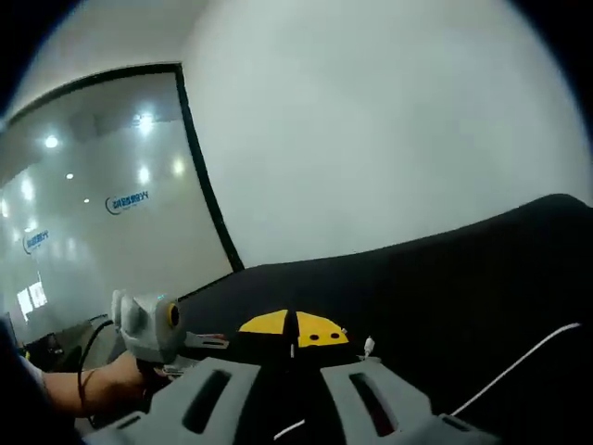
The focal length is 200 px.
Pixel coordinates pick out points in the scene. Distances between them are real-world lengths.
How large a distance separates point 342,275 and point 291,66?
1.814ft

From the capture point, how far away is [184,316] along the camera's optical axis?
47.4 cm

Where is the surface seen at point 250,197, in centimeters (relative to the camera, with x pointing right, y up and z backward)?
(-17.1, 9.2, -73.8)

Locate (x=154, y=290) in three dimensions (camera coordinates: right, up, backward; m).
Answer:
(-0.650, -0.323, -0.688)

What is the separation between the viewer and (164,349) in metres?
0.12

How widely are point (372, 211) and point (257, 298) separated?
340mm

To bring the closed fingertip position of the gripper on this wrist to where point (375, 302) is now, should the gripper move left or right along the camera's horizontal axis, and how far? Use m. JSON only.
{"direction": "right", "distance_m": 0.096}

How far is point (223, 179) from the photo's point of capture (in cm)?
85.2

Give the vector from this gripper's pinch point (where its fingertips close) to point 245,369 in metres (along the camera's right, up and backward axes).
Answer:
(-0.028, 0.005, 0.077)

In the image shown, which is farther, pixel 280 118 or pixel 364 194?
pixel 280 118

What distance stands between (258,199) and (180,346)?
0.60 metres

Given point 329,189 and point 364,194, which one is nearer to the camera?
point 364,194

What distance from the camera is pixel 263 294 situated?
46.0 centimetres

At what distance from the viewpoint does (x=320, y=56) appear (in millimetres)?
355

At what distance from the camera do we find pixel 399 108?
0.30 m

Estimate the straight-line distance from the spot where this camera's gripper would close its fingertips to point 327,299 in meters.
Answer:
0.19

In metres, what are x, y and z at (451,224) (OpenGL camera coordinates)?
(0.315, -0.008, -0.300)

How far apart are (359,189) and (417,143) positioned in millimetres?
173

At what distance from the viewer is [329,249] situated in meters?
0.55

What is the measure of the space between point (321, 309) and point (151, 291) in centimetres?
83.0

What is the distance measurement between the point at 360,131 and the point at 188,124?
102.2 cm

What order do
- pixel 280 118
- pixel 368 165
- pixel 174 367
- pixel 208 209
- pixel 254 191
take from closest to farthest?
pixel 174 367 < pixel 368 165 < pixel 280 118 < pixel 254 191 < pixel 208 209

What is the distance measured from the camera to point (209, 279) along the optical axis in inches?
34.72

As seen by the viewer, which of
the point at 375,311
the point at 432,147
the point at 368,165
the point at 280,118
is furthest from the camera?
the point at 280,118

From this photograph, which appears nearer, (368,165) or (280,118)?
(368,165)

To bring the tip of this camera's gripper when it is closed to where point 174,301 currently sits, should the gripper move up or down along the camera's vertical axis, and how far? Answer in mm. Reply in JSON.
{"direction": "down", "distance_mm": 31}

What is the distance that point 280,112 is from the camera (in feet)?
1.66
